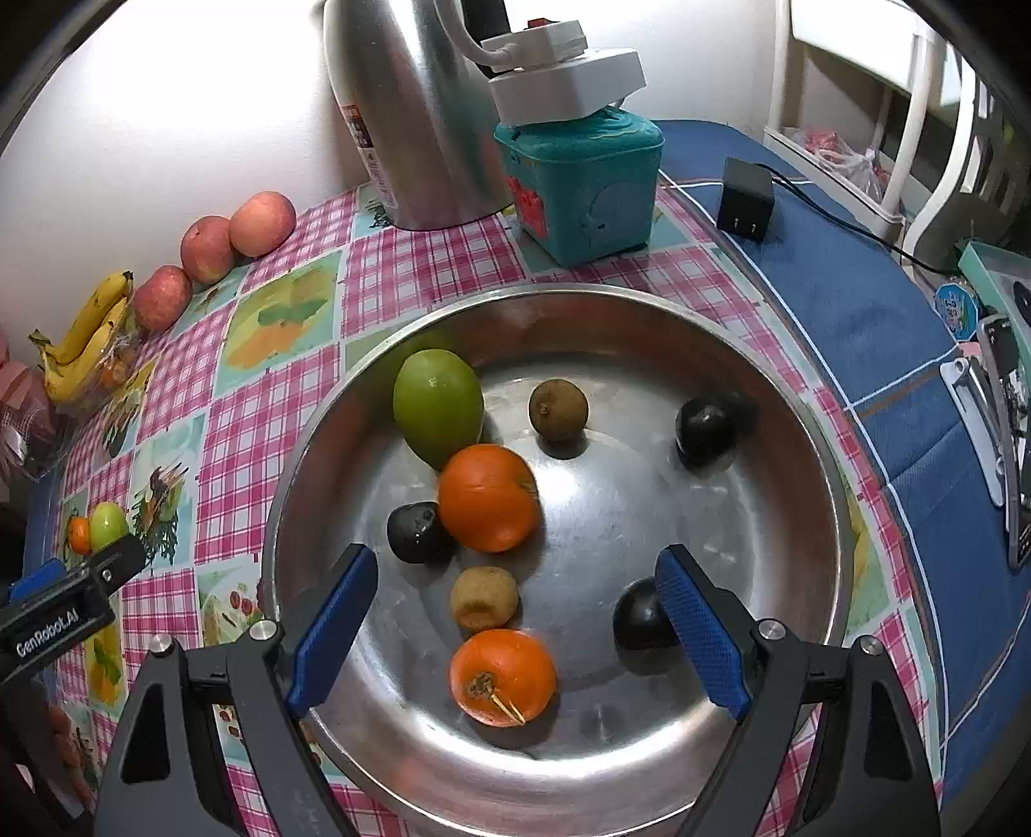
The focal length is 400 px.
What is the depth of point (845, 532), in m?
0.105
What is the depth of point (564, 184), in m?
0.168
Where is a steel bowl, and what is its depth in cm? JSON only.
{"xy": [798, 451], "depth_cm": 12.8}
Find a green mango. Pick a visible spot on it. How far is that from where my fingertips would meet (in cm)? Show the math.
Where the fingertips would meet: pixel (517, 551), depth ~ 12.9 cm
Green mango: pixel (438, 407), depth ~ 15.6 cm
Ahead = object depth - fingertip depth = 15.6 - 12.9 = 2.7 cm
Right of the fingertips ~ -3.1 cm
Down from the fingertips ~ -5.1 cm
Straight-line distance = sqrt(ahead**2 + right**2 + down**2) = sqrt(2.7**2 + (-3.1)**2 + (-5.1)**2) = 6.6 cm
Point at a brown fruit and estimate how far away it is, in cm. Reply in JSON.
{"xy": [484, 598], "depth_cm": 13.0}
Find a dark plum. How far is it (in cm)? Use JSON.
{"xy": [638, 621], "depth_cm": 12.0}
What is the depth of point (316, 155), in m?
0.297
